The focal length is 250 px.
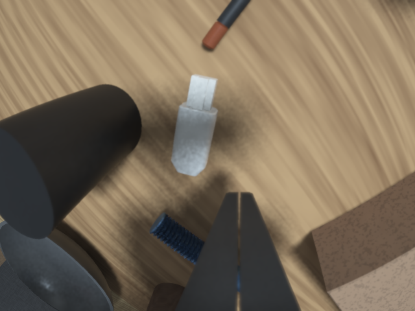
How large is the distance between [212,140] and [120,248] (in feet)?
0.388

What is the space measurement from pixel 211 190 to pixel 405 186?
0.386 ft

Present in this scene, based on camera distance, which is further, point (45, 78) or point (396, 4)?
point (45, 78)

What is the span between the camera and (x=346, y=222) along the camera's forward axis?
13.1 centimetres

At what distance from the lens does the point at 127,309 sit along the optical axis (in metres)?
0.225

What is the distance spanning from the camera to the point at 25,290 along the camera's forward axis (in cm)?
37.6

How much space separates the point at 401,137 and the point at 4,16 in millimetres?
273

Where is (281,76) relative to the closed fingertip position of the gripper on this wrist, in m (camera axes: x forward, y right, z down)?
(0.024, 0.024, -0.053)

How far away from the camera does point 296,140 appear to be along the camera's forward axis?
127 millimetres

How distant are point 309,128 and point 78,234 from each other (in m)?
0.191

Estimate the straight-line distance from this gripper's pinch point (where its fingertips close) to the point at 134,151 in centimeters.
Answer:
7.9

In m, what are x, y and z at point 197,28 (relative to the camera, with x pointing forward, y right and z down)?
(0.113, -0.006, -0.061)

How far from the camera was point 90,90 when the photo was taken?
0.376 ft

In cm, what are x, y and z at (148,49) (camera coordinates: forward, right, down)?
(12.1, -3.1, -5.4)

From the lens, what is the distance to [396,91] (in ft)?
0.346

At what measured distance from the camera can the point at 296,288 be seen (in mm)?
172

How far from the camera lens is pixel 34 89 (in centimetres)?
14.1

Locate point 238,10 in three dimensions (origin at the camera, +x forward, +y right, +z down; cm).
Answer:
(10.1, 1.3, -6.5)

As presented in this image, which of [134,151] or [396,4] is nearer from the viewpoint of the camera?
[396,4]

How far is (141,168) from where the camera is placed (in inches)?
5.88

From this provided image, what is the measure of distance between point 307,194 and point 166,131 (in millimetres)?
88

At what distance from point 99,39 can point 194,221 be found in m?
0.123

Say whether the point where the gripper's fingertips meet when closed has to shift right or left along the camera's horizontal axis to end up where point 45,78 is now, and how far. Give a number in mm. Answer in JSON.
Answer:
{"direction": "left", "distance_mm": 117}
